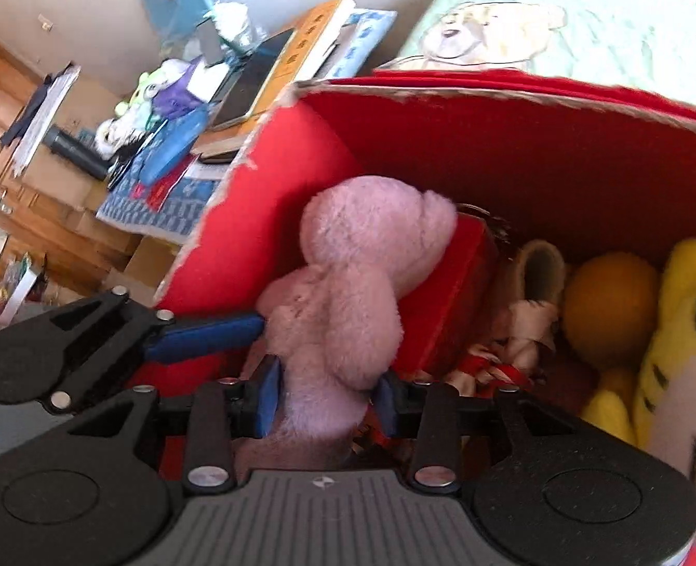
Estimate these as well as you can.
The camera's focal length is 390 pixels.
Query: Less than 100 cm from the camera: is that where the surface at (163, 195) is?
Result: Yep
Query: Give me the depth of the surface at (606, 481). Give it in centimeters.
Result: 4.9 cm
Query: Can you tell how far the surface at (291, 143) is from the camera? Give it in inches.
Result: 7.7 in
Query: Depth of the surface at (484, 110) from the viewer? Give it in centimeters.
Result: 13.3 cm
